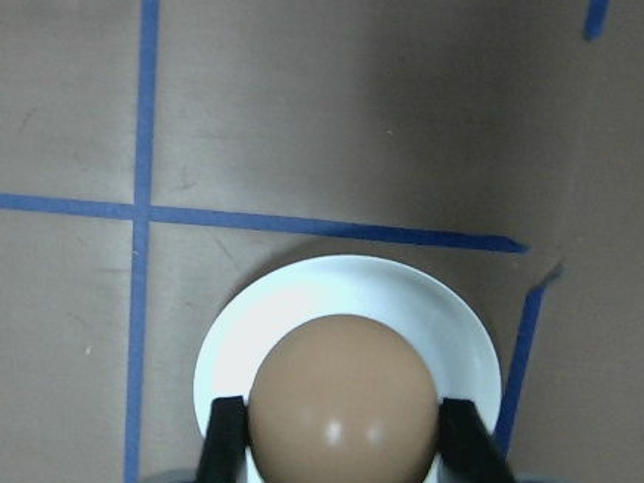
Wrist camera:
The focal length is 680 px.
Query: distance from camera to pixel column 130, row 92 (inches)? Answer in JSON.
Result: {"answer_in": 14.8}
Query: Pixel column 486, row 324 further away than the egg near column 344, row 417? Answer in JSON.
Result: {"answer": true}
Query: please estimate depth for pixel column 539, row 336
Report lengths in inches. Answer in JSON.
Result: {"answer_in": 16.6}
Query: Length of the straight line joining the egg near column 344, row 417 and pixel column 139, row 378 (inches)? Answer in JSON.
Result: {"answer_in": 12.8}
